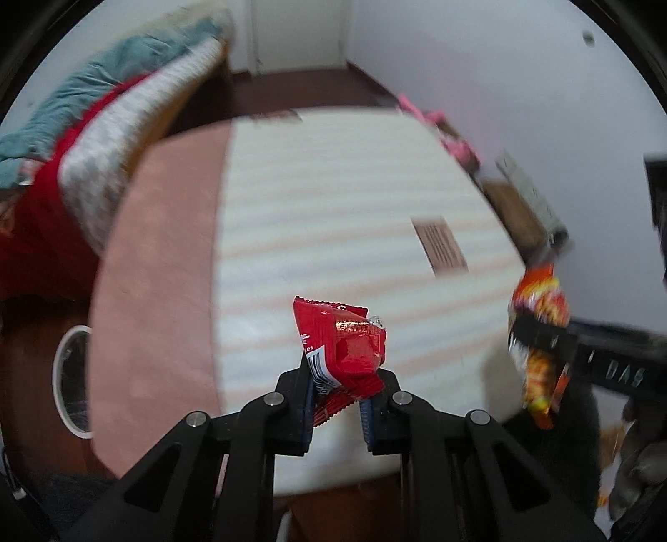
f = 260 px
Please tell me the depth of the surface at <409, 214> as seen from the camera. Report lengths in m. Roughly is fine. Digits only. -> 0.31
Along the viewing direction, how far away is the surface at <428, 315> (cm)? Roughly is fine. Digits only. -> 25
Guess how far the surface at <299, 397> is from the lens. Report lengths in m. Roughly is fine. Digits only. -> 0.08
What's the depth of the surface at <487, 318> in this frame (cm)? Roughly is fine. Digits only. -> 25
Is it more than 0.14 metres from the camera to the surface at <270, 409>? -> nope
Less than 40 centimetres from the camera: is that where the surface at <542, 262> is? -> nope
